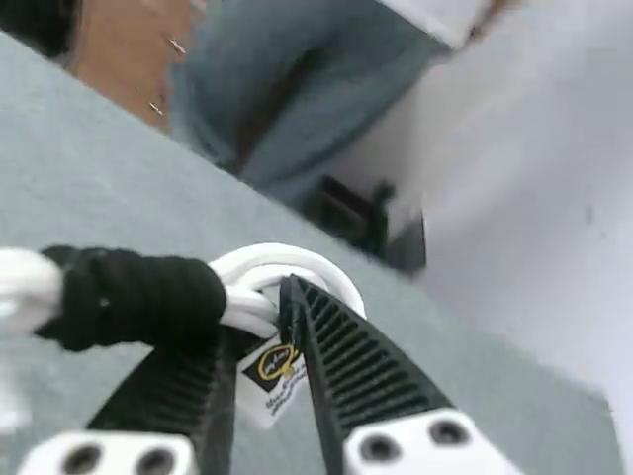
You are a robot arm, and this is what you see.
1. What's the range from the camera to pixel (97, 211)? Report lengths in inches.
Around 13.9in.
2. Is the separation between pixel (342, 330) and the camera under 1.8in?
Nope.
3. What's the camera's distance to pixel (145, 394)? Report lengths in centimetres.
Around 8.7cm.
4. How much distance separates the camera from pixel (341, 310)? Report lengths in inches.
Around 4.3in.
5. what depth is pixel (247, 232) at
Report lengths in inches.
Around 16.5in.
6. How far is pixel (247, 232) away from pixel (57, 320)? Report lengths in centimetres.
Around 34.4cm.
